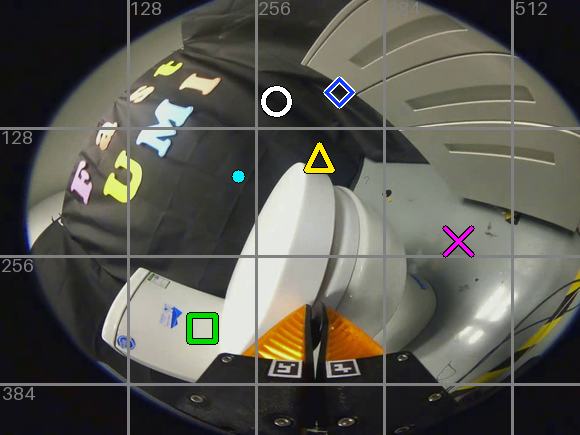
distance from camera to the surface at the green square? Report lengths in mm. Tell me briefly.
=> Looks like 380 mm.
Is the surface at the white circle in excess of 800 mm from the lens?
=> Yes.
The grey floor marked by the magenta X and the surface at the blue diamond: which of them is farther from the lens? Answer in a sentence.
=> It's the surface at the blue diamond.
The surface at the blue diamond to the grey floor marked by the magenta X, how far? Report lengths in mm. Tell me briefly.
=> 883 mm or so.
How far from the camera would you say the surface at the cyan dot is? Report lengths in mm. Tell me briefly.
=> Around 1045 mm.
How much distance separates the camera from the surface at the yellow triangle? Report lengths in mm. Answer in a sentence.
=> I'd say 1143 mm.
